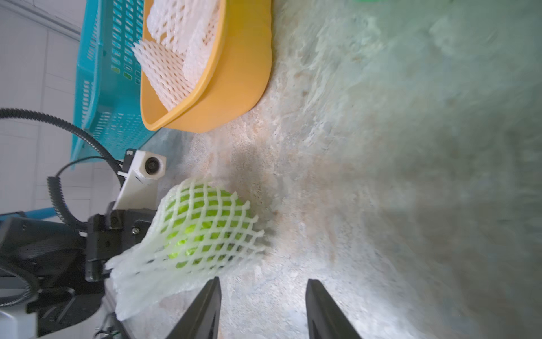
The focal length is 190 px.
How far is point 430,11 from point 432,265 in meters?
0.128

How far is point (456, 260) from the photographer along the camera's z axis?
93 mm

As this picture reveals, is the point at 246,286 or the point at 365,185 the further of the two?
the point at 246,286

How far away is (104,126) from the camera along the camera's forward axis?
0.272m

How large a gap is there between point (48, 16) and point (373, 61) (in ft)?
2.855

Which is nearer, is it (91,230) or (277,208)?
(277,208)

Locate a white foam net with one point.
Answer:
(205, 229)

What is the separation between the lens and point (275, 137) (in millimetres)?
174

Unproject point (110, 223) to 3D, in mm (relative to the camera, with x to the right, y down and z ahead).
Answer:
(-173, 46, 216)

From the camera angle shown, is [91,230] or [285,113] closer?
[285,113]

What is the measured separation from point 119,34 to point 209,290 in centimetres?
30.7

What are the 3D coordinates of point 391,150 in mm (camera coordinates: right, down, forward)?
(77, -16, 113)

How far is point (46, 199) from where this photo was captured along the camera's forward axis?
55.6 cm

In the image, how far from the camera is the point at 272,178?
0.173 m

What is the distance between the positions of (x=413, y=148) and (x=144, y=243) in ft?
0.596

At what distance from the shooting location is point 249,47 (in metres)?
0.142

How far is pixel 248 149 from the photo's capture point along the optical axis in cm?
19.7

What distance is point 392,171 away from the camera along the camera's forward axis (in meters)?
0.112
